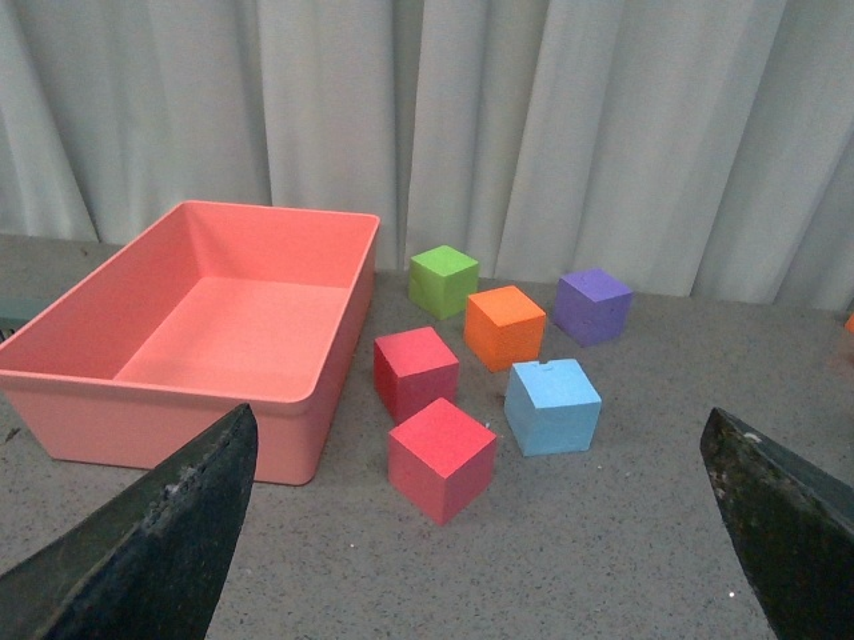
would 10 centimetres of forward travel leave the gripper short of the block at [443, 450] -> Yes.
